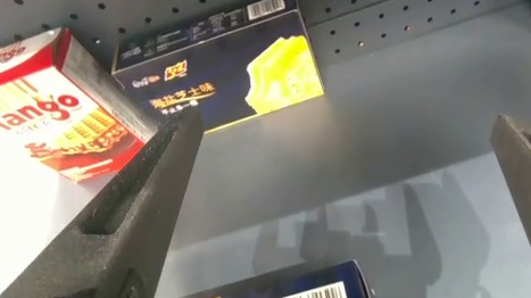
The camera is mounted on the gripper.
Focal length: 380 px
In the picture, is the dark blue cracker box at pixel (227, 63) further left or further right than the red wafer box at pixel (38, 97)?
Right.
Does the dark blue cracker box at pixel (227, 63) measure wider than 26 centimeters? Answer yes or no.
No.
